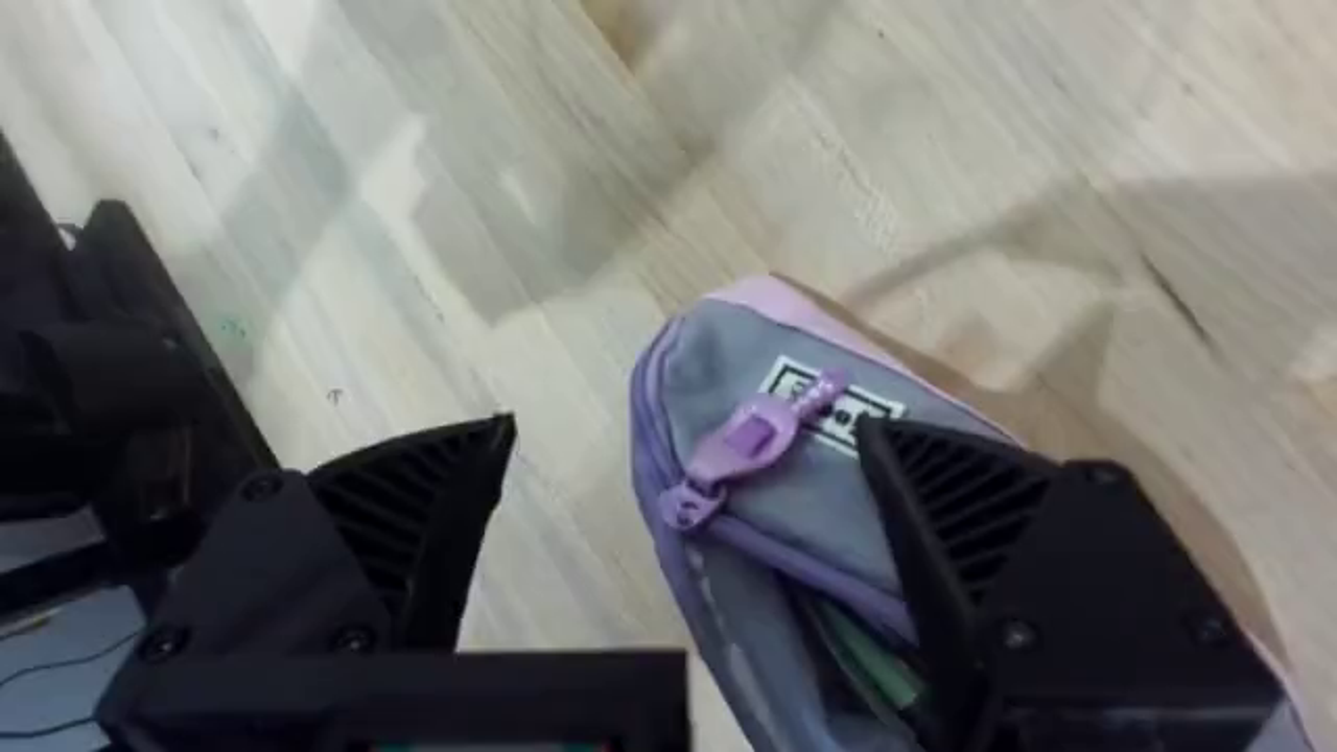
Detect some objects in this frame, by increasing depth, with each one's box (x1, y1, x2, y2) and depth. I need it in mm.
- green object: [815, 600, 923, 710], 176 mm
- gray purple pencil case: [631, 276, 1015, 752], 188 mm

